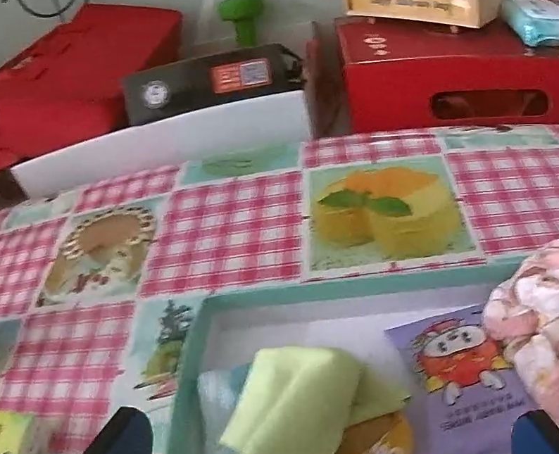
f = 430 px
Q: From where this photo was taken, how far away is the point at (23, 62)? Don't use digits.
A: Fifty-two centimetres.
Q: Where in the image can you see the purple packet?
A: (461, 387)
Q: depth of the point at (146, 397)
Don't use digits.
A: Twenty-five centimetres.
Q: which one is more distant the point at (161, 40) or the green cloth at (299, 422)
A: The point at (161, 40).
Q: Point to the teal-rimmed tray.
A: (186, 394)
